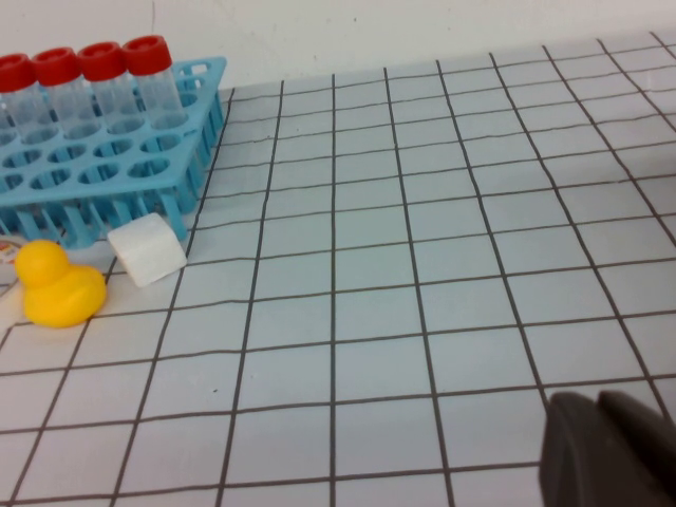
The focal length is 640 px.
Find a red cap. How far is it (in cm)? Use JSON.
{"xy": [146, 53], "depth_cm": 34.9}
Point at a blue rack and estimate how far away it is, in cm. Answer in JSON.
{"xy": [69, 190], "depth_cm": 33.2}
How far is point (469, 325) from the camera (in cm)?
28.7
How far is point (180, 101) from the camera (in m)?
0.38
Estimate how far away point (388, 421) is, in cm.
25.3
